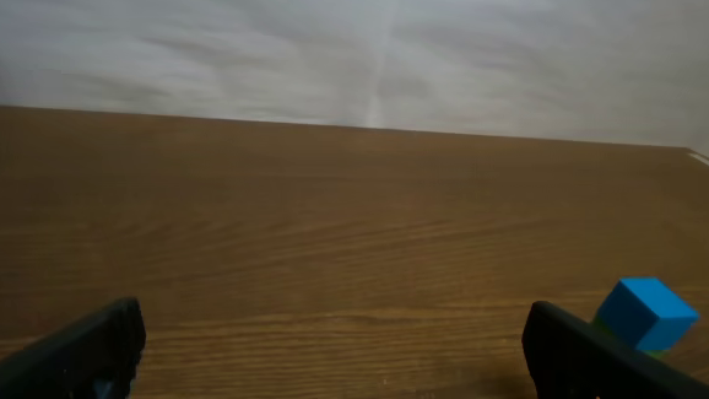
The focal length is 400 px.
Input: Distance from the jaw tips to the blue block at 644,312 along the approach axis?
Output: 0.098 m
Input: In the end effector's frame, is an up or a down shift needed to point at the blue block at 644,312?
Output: down
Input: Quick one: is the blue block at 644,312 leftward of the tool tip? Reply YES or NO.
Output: NO
